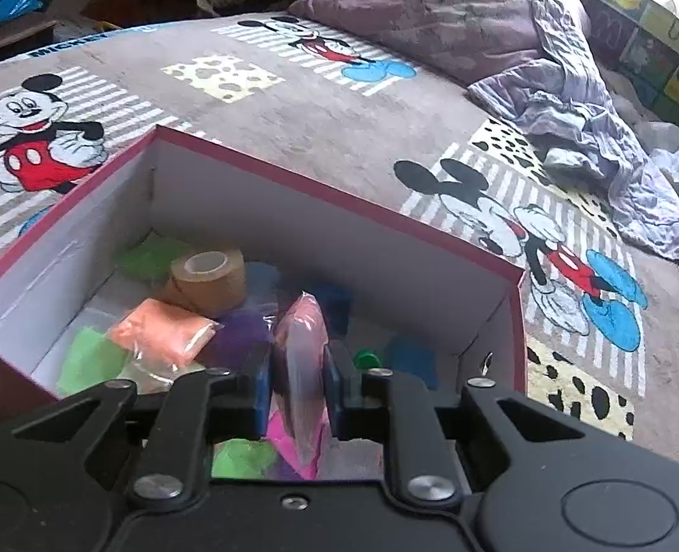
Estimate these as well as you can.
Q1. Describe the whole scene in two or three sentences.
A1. A black gripper holds a clear plastic packet with pinkish contents over an open box with pink edges. Inside the box are a roll of brown tape, an orange packet and various green, blue, purple and pink items. The box sits on a greyish sheet printed with Mickey Mouse figures, with crumpled fabric towards the back.

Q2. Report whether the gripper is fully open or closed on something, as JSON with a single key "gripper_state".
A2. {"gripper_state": "closed on something"}

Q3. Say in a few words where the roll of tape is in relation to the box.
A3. Inside the box

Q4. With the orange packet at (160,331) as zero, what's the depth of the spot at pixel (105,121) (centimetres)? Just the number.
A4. 19.8

